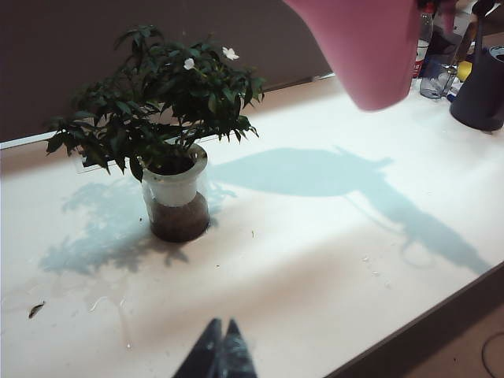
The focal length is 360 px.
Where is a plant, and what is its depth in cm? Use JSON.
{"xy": [187, 82], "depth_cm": 40.5}
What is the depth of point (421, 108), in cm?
101.1
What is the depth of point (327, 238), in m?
0.625
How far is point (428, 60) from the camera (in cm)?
112.0
